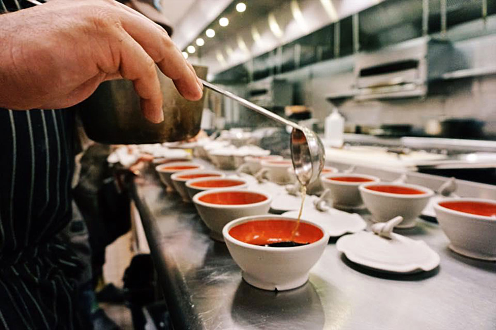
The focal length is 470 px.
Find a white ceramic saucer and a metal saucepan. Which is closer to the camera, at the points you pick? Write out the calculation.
White ceramic saucer: pixel (388, 252), depth ≈ 56.8 cm
Metal saucepan: pixel (129, 119), depth ≈ 65.6 cm
Compare the depths: 56.8 < 65.6
Closer to the camera: white ceramic saucer
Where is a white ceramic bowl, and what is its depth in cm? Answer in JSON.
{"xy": [273, 258], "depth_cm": 49.8}
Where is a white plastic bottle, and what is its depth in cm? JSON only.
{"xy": [334, 129], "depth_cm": 227.2}
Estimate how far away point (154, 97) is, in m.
0.524
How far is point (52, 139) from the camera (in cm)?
83.3
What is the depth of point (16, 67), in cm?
45.5
